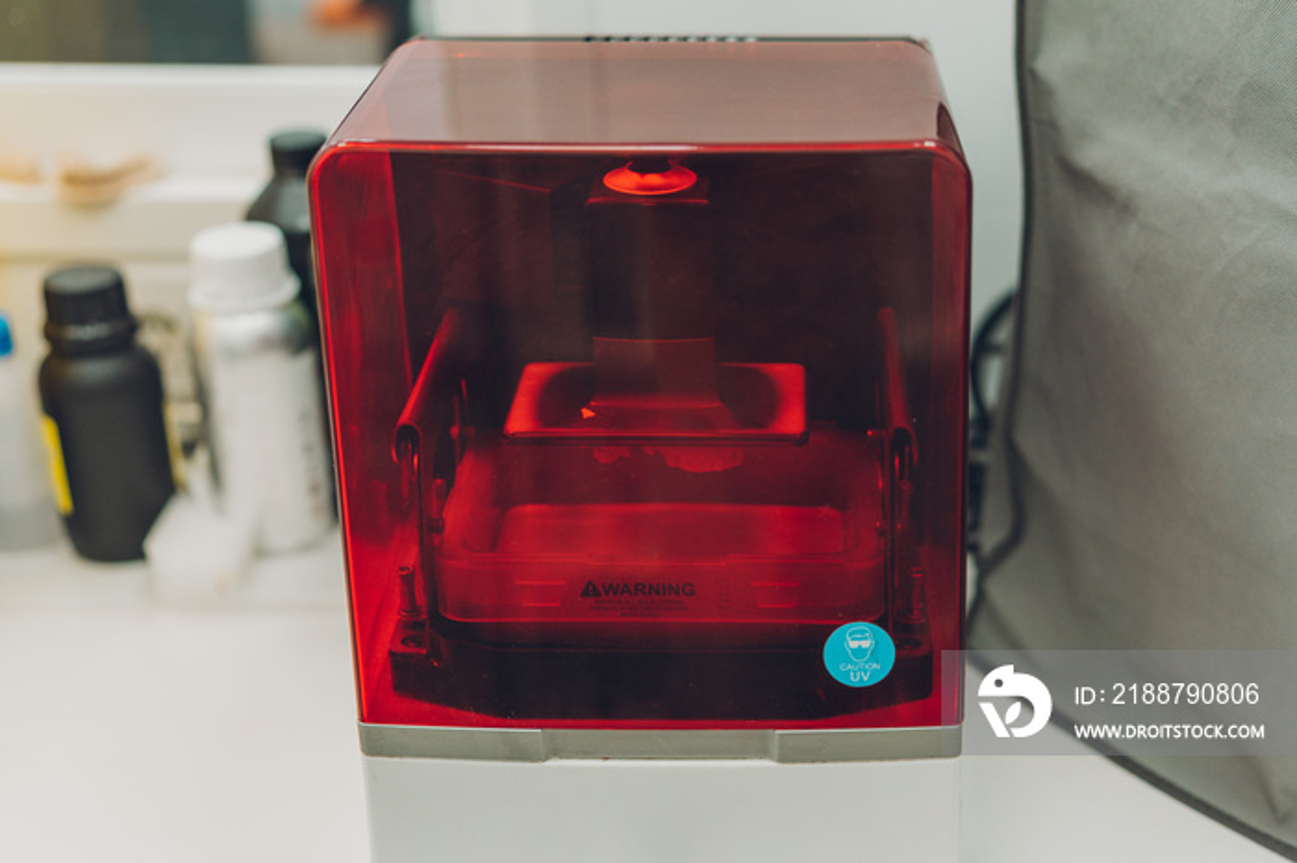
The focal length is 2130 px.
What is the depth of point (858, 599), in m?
1.123
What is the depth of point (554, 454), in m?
1.134
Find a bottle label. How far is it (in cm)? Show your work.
Location: (56, 465)
Edge pixels: (47, 417), (67, 513)
Size in the image = √((67 − 47)² + (513 − 417)²) = 98 px
Real size ≈ 6.6 cm
Distance = focal length × real size ÷ size in the image = 2130 × 6.6 ÷ 98 = 143.4 cm
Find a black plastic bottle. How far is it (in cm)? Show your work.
Location: (100, 415)
Edge pixels: (82, 267), (119, 560)
Size in the image = √((119 − 82)² + (560 − 267)²) = 295 px
Real size ≈ 19.6 cm
Distance = focal length × real size ÷ size in the image = 2130 × 19.6 ÷ 295 = 141.5 cm
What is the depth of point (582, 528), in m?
1.142
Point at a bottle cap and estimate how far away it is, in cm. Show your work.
Location: (239, 269)
Edge pixels: (191, 265), (291, 271)
Size in the image = √((291 − 191)² + (271 − 265)²) = 100 px
Real size ≈ 6.5 cm
Distance = focal length × real size ÷ size in the image = 2130 × 6.5 ÷ 100 = 138.4 cm
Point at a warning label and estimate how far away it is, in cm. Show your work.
Location: (638, 597)
Edge pixels: (580, 597), (695, 595)
Size in the image = √((695 − 580)² + (597 − 595)²) = 115 px
Real size ≈ 6.1 cm
Distance = focal length × real size ÷ size in the image = 2130 × 6.1 ÷ 115 = 113.0 cm
